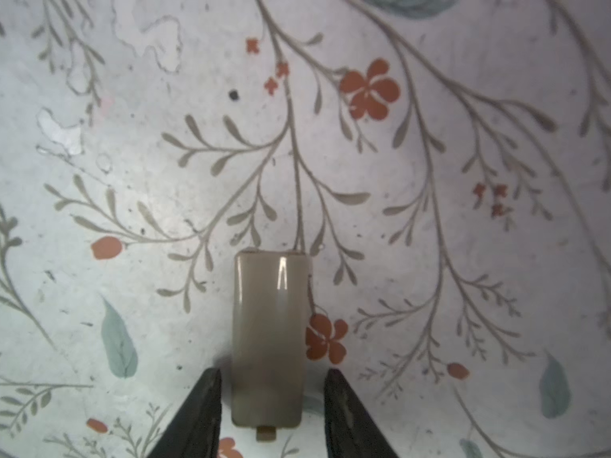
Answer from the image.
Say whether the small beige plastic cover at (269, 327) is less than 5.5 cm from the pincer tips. yep
